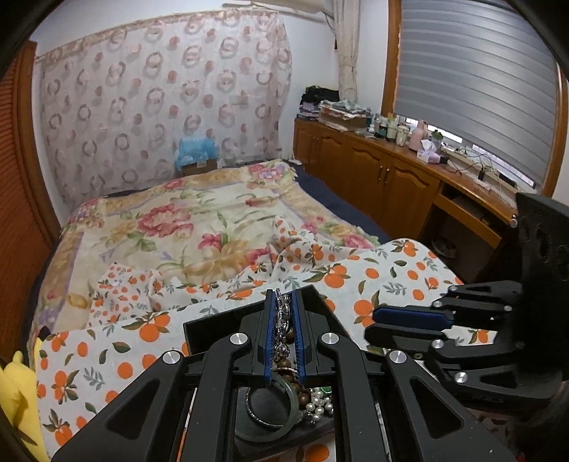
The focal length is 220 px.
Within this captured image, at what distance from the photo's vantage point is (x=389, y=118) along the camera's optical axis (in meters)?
1.45

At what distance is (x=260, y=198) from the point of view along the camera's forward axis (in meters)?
1.04

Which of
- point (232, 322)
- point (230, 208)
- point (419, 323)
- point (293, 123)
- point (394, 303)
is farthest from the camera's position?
point (293, 123)

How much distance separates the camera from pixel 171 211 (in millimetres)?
924

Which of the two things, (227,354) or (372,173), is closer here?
(227,354)

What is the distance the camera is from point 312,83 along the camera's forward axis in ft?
5.74

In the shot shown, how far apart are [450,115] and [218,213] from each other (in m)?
1.71

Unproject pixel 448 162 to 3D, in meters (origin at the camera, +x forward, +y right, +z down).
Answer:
(1.142, 1.152, -0.560)

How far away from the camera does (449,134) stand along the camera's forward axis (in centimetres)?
114.0

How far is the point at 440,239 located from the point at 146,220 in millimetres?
1827

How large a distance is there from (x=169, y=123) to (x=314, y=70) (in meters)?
1.46

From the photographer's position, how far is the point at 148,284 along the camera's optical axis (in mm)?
538

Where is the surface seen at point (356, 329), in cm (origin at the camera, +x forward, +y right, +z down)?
(23.2, 8.5, 10.3)

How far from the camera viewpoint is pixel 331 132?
1.61m

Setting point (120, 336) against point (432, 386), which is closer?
point (432, 386)

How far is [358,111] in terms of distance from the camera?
1387mm

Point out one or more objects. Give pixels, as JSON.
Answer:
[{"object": "green bangle", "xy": [267, 412]}]

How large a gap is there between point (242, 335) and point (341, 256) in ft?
1.59
